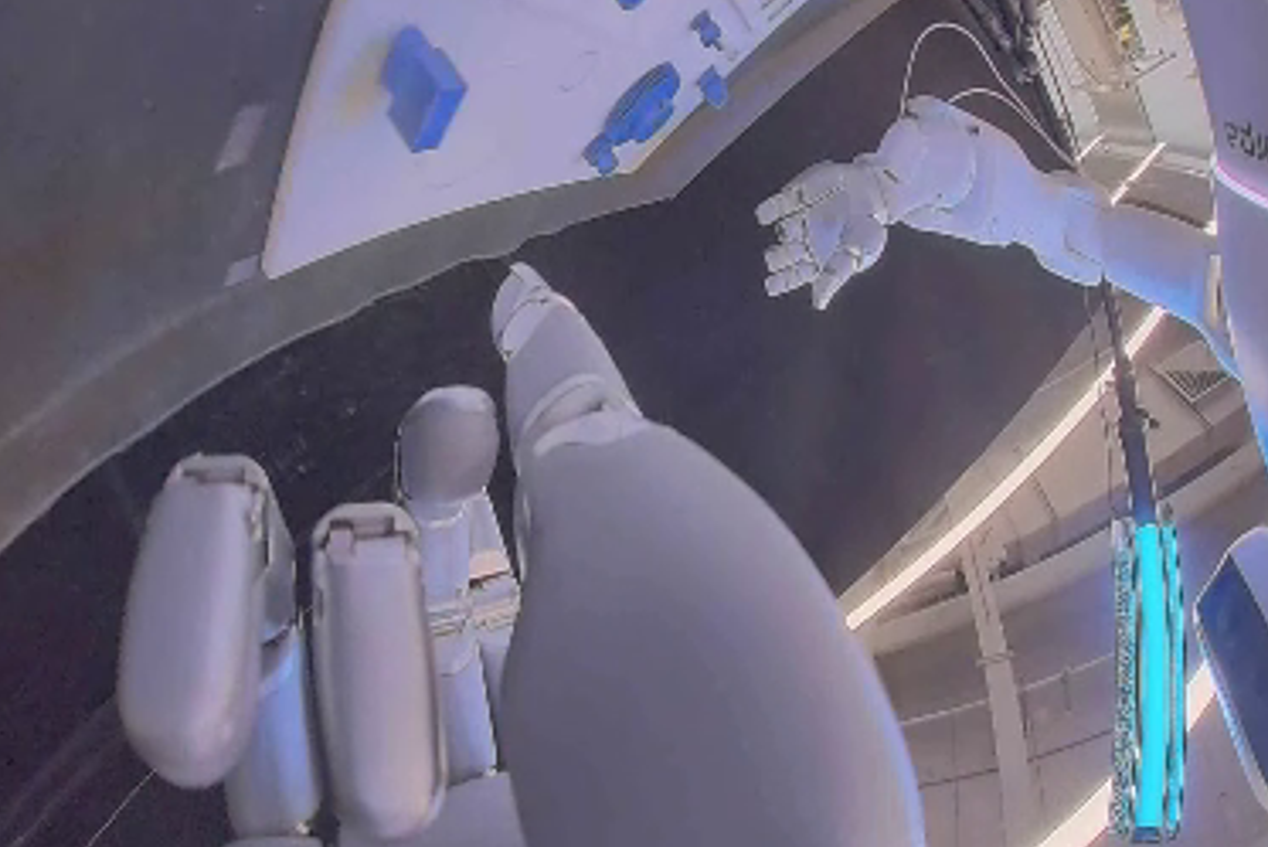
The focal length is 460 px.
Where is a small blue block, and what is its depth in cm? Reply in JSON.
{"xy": [423, 86], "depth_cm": 10.7}
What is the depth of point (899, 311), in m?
1.051
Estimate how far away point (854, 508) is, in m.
1.215
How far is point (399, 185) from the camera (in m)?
0.173
